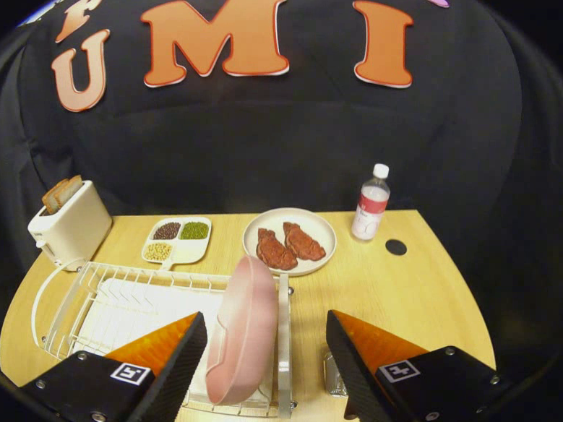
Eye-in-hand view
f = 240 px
Q: Does the spot at (x=374, y=297) lie farther from the camera than the small metallic basket located at (x=331, y=374)?
A: yes
Q: What distance is there between the white plate located at (x=327, y=240) and the small metallic basket located at (x=331, y=374) (cm)? No need to be exact. Reply in plain English.
A: They're about 32 centimeters apart.
Q: Camera distance of the white plate located at (x=327, y=240) (cm)? No need to be exact. Reply in plain English.
A: Close to 49 centimeters.
Q: Is the spot at (x=393, y=209) located more distant from the camera compared to the spot at (x=96, y=274)?
A: yes
Q: How much distance separates the camera from the white toaster located at (x=71, y=225) (cm)? No need to be exact. Reply in plain English.
A: That's 36 centimeters.
Q: Please determine whether the spot at (x=387, y=352) is closer to the camera than the spot at (x=405, y=245).
A: yes
Q: How much is the distance from the white toaster located at (x=71, y=225) to the spot at (x=387, y=352) (cm)? No need to be exact. Reply in plain English.
A: I'd say 57 centimeters.
